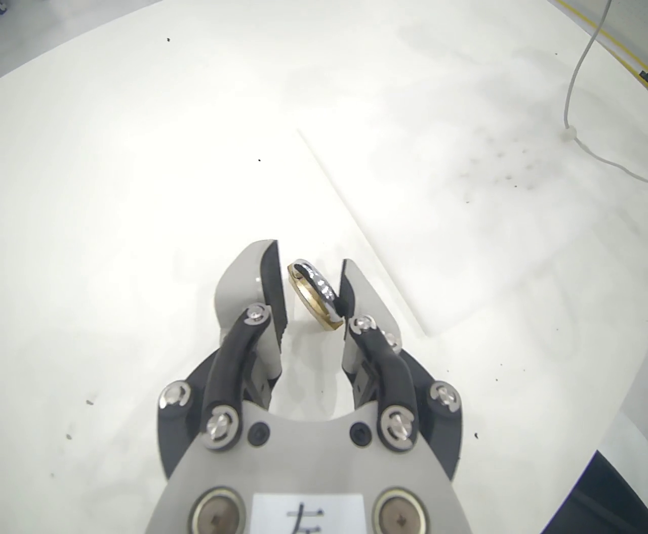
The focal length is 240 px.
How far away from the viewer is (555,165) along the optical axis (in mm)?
220

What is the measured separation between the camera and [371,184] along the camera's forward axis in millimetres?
195

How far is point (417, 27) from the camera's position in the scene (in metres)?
0.255

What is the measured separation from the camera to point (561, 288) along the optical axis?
0.188 meters

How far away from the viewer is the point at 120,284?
0.158 metres

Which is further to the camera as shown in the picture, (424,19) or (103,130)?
(424,19)

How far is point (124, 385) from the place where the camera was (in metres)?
0.144

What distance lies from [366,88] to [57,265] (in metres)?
0.289

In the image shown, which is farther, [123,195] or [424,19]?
[424,19]

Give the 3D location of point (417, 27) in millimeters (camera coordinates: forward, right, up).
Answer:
(255, 117, 274)

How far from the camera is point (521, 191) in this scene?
20.7 cm

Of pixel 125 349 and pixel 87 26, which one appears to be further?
pixel 87 26

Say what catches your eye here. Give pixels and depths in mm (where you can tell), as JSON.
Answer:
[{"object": "small brass padlock", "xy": [315, 298], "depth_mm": 128}, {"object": "grey cable", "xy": [568, 96]}]

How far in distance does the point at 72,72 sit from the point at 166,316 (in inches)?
10.02

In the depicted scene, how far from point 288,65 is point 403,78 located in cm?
11.2

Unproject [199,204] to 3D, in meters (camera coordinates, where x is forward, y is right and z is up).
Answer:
(0.178, -0.086, 0.048)

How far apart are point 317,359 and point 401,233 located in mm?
112

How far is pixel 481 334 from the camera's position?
173 millimetres
